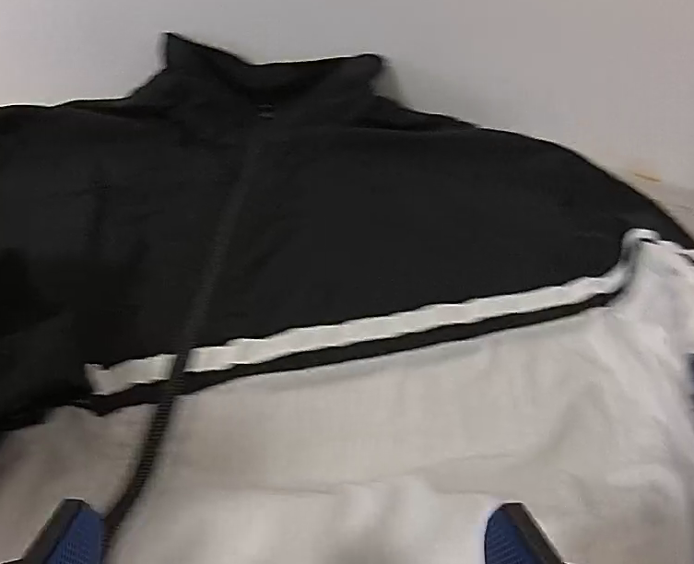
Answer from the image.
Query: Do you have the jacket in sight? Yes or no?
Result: Yes.
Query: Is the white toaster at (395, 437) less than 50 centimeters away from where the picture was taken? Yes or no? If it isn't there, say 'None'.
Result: None
